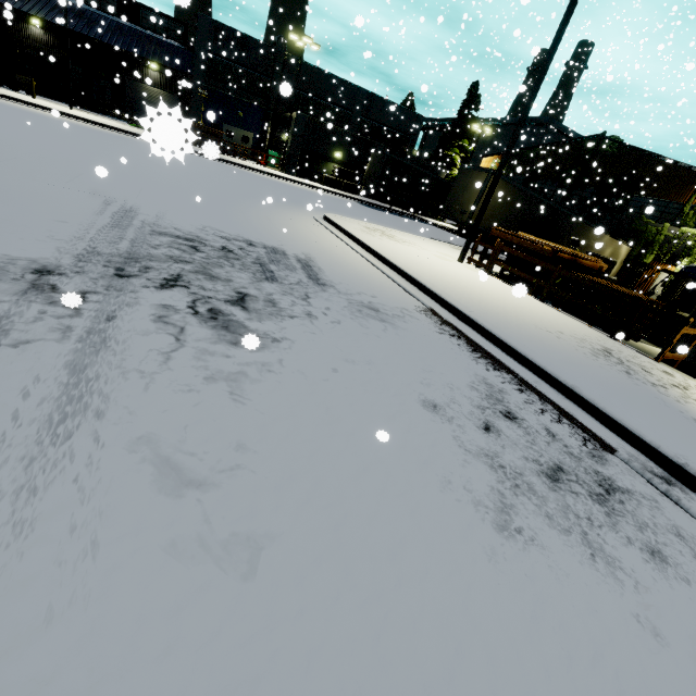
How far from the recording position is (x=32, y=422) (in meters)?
2.40

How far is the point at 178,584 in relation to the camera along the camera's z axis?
1.82 m

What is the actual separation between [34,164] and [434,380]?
11.3 meters

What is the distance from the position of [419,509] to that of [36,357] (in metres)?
3.40

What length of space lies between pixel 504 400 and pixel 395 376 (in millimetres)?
1599

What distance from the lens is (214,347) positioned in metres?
3.87

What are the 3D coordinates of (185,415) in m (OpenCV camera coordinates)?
(-1.34, 0.56, 2.87)

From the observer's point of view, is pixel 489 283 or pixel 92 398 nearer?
pixel 92 398

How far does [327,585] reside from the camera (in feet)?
6.62

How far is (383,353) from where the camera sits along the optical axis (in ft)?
16.3

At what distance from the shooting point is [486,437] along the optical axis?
3863 millimetres

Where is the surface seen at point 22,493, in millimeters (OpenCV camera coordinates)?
(-1860, 829, 1987)

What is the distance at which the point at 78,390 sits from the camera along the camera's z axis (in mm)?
2762

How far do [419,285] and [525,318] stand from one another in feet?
8.85

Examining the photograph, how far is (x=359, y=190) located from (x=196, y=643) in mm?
36796

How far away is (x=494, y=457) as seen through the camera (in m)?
3.57

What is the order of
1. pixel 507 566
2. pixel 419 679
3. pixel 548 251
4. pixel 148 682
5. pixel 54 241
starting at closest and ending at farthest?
pixel 148 682, pixel 419 679, pixel 507 566, pixel 54 241, pixel 548 251

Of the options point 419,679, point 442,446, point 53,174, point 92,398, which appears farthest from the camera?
point 53,174

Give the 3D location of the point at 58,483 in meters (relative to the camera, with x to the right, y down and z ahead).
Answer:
(-1.74, 0.81, 2.09)

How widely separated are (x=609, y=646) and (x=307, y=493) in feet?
7.01

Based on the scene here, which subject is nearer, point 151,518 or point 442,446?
point 151,518

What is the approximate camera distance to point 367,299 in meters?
6.98

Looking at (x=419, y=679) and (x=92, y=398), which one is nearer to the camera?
(x=419, y=679)
